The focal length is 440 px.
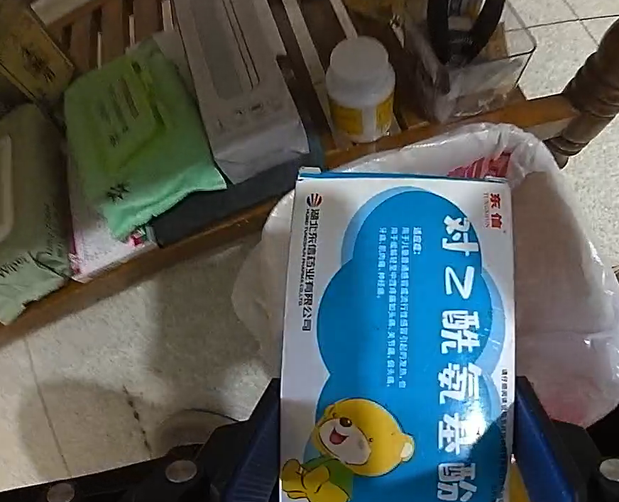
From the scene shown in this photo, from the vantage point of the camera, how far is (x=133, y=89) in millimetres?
312

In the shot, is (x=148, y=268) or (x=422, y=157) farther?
(x=148, y=268)

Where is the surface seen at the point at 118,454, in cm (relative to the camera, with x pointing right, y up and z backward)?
(-26.6, -25.9, -49.7)

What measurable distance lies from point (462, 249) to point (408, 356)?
3.1 centimetres

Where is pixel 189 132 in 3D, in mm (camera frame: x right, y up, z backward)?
(-91, 87, -307)

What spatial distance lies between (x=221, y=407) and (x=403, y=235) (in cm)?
44.8

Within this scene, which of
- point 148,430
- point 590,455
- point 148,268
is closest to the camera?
point 590,455

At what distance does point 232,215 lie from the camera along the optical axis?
33.5 centimetres

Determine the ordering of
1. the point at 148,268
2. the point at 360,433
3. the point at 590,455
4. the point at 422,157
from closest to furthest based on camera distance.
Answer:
1. the point at 590,455
2. the point at 360,433
3. the point at 422,157
4. the point at 148,268

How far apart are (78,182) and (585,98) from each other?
1.504 feet

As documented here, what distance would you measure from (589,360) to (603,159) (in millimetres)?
377

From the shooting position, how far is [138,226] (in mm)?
337

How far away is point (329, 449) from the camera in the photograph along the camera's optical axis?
99 millimetres

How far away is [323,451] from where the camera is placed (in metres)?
0.100

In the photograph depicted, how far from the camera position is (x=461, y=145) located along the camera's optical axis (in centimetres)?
29.3

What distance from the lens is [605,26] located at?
0.542 meters

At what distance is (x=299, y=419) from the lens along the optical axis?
10.3cm

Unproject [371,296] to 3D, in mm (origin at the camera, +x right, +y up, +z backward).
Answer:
(15, -11, -108)

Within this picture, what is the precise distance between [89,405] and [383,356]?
554mm

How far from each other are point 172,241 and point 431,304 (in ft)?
0.899

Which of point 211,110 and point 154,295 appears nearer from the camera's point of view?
point 211,110

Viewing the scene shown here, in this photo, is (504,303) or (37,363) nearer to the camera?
(504,303)

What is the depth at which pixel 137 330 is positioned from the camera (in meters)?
0.526
